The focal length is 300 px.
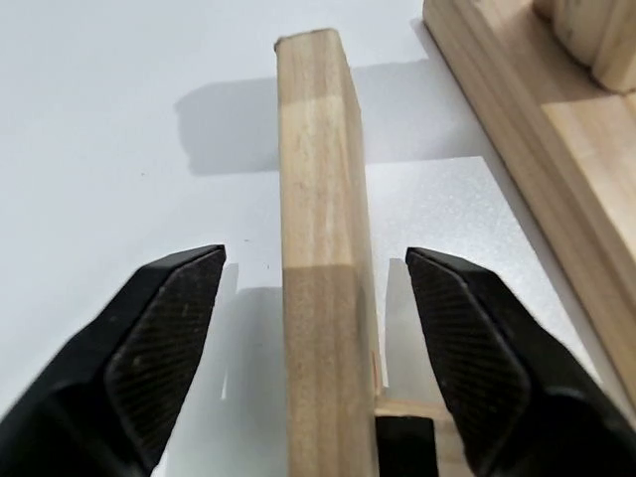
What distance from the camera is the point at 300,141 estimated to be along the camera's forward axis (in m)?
0.082

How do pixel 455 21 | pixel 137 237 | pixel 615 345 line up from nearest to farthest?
1. pixel 615 345
2. pixel 455 21
3. pixel 137 237

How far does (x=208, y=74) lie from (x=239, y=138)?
0.123 ft

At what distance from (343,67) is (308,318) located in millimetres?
70

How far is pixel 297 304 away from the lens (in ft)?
0.240

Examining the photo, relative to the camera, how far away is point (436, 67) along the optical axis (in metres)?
0.121

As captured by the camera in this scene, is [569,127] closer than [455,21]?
Yes

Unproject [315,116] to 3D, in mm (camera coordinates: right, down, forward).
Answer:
(0, -35, 82)

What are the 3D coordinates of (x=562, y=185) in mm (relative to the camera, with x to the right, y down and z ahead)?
(69, -17, 84)

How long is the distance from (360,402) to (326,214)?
0.145 feet

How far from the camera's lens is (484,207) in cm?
10.8

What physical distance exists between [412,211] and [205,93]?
0.105 metres

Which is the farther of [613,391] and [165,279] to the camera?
[613,391]

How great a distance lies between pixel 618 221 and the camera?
7.2 centimetres

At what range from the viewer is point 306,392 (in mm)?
68

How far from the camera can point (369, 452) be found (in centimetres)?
6.5

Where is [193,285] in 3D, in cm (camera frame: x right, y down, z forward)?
(-3.2, 1.0, 7.9)

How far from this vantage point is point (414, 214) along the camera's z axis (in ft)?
0.365

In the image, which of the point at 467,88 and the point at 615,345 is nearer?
the point at 615,345

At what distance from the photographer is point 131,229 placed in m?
0.131

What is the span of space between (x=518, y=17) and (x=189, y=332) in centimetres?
13.0

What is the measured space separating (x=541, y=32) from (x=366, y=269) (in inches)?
3.38

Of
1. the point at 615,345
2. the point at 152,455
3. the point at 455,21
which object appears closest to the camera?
the point at 152,455
